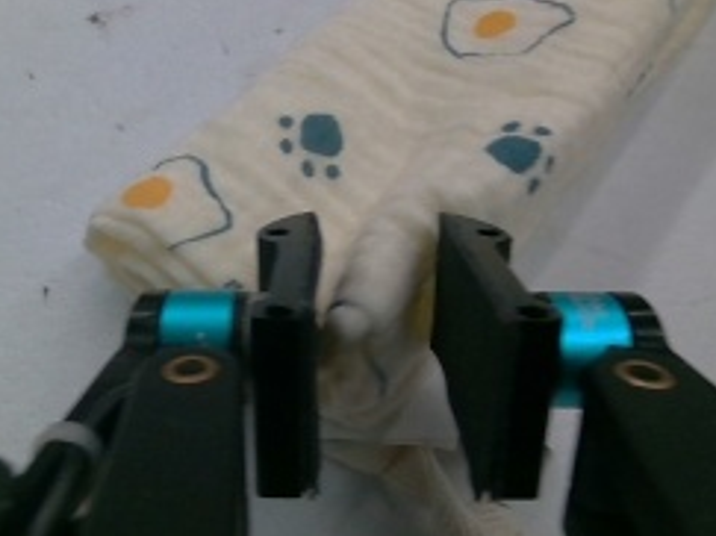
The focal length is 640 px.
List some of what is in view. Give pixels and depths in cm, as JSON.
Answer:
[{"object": "folded cloth", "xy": [458, 92], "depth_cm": 14.0}]

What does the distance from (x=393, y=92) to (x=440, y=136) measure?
2.1 centimetres

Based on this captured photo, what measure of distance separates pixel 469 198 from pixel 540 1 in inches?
3.02

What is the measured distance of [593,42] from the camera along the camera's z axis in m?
0.149

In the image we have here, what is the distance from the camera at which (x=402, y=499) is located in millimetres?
115

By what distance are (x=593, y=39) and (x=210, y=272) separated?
10.6 centimetres

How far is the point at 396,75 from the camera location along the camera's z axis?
5.76 inches

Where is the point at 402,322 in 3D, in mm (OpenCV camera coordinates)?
(7, 8, 100)

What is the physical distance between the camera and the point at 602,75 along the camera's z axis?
142 mm

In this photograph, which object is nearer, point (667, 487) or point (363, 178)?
point (667, 487)

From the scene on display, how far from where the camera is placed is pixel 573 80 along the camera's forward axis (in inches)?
5.49

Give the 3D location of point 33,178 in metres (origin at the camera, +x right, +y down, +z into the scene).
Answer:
(-0.077, -0.021, 0.146)

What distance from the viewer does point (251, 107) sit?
13.3cm

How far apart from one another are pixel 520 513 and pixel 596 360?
0.055 meters

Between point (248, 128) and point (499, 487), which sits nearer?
point (499, 487)

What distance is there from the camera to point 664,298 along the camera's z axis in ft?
0.485

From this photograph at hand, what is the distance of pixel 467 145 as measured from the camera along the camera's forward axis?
0.405 ft

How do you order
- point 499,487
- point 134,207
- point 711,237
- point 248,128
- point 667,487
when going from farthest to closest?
point 711,237, point 248,128, point 134,207, point 499,487, point 667,487
